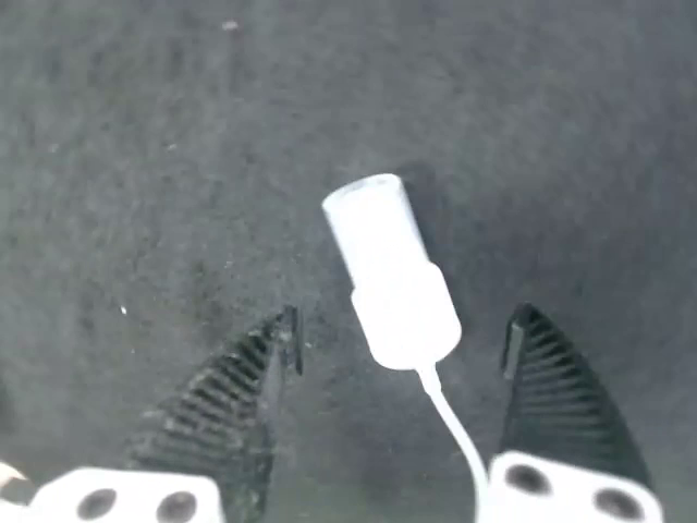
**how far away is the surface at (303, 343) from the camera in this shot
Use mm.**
139 mm

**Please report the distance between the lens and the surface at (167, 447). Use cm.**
8.6 cm

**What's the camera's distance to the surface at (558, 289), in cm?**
12.6 cm

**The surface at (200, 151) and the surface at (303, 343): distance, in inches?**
2.3 in

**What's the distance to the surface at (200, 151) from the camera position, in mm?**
116 mm

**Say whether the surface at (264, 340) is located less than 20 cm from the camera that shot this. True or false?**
True

